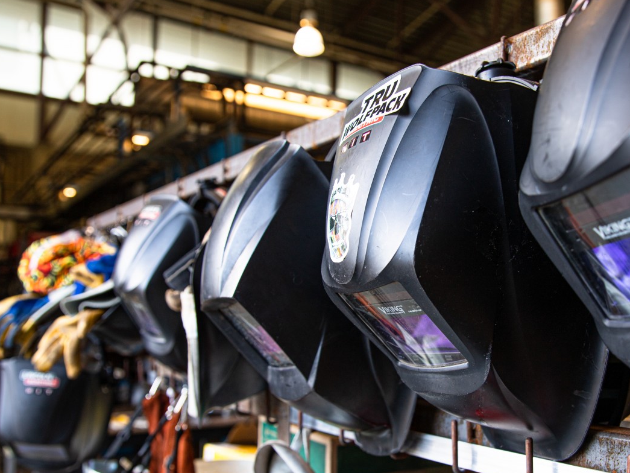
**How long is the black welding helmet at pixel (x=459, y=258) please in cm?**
27.1 cm

